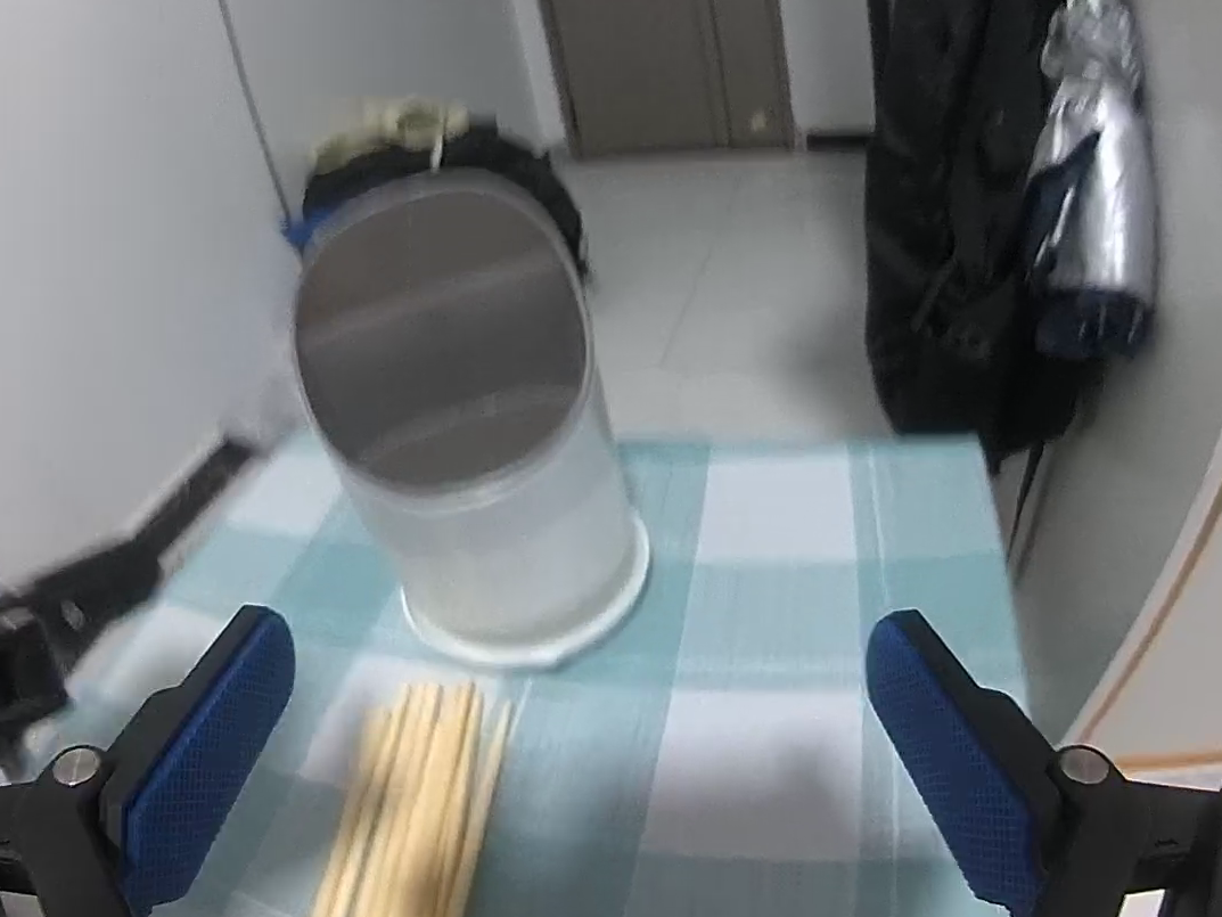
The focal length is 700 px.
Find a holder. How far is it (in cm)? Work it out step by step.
Position in the image: (477, 441)
Opposite edges: (331, 460), (602, 390)
Span in the image = sqrt((602 - 331)^2 + (460 - 390)^2) = 280 px
Actual span: about 9.7 cm
Depth = focal length * actual span / span in the image = 700 * 9.7 / 280 = 24.2 cm
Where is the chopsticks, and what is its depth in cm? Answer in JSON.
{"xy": [398, 865], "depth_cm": 20.8}
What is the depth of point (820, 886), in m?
0.179
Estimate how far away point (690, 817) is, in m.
0.212
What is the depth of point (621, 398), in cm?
122.6
